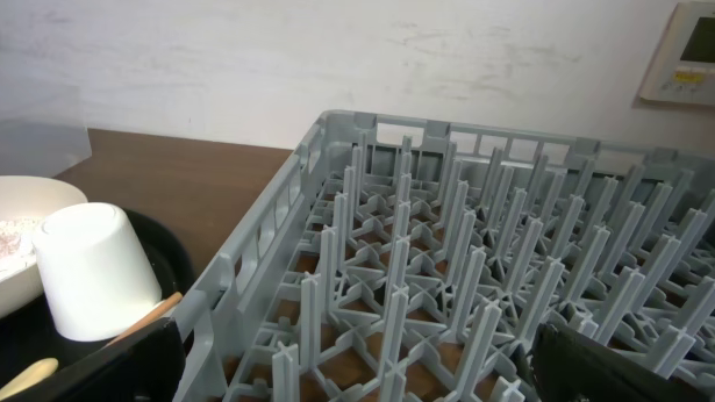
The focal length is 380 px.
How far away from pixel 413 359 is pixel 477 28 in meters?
0.462

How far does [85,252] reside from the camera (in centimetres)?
25.6

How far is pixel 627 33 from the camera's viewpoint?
1.685 feet

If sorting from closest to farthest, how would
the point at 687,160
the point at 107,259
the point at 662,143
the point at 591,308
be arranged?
the point at 107,259 < the point at 591,308 < the point at 687,160 < the point at 662,143

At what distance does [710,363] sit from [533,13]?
1.465ft

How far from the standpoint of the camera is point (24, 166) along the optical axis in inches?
18.39

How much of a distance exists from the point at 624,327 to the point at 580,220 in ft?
0.596

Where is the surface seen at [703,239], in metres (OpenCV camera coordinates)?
(0.413, 0.046, 0.444)

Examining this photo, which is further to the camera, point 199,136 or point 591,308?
point 199,136

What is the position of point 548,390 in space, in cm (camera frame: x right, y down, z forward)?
(4.5, 4.5, 8.9)

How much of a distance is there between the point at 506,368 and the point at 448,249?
0.477ft

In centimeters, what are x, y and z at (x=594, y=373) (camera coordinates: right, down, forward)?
(4.6, 3.4, 7.2)

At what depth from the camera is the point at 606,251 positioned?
38.8cm

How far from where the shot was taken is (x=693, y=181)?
18.62 inches

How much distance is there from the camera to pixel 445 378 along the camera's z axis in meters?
0.266

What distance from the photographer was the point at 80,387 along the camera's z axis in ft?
0.201

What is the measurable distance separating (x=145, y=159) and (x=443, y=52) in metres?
0.475

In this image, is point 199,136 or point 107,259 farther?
point 199,136

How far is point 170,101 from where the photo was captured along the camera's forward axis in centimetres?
62.7

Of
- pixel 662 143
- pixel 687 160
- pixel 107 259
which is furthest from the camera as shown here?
pixel 662 143

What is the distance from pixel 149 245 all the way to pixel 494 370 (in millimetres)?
342

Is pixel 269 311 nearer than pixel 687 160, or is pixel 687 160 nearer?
pixel 269 311

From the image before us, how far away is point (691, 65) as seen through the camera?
1.698 ft
